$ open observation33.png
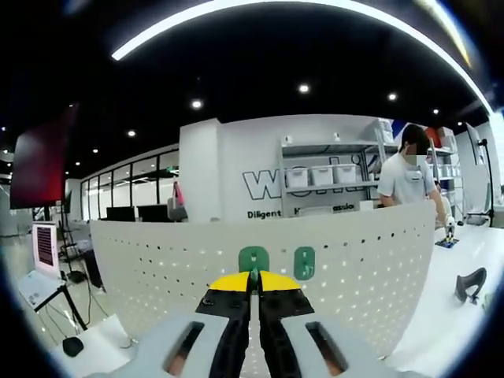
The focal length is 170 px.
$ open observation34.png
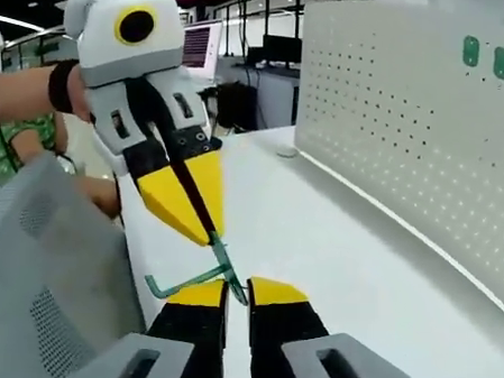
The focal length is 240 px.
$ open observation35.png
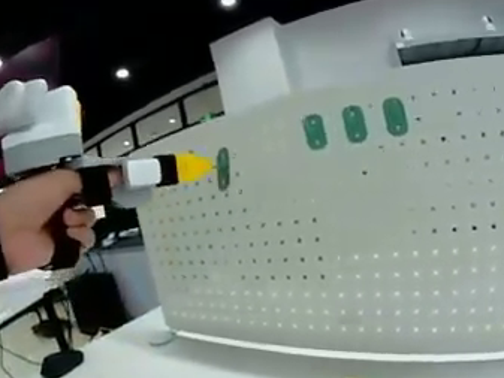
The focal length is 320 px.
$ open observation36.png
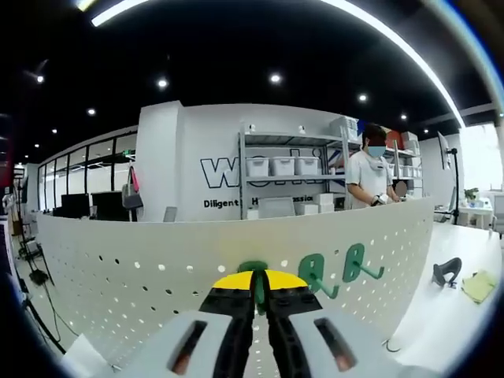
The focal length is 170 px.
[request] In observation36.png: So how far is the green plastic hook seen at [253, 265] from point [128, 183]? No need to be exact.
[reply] That's roughly 2.54 meters.
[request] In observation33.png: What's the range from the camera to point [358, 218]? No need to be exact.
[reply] I'd estimate 0.17 meters.
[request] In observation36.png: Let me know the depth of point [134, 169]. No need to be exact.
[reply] I'd say 2.02 meters.
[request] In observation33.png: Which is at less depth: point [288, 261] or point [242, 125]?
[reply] Going with point [288, 261].
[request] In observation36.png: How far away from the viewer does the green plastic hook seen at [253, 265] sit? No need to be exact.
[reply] Somewhere near 0.12 meters.
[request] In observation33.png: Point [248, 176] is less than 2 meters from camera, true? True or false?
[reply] false
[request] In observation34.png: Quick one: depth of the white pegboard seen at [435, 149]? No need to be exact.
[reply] Somewhere near 0.28 meters.
